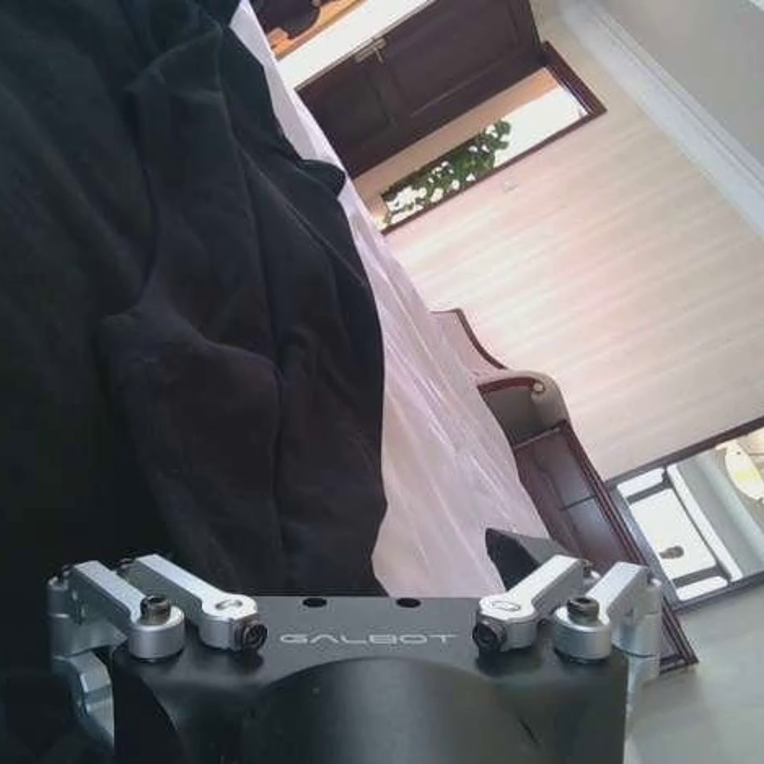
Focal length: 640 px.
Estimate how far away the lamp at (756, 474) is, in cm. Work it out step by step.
Physical span ≈ 22.3 cm
Edges: (752, 499), (761, 454)
Span in the image = sqrt((761 - 752)^2 + (499 - 454)^2) = 46 px
Distance from the camera = focal length * physical span / span in the image = 640 * 22.3 / 46 = 310.3 cm
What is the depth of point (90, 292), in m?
0.207
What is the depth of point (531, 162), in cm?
443.8
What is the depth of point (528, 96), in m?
4.861
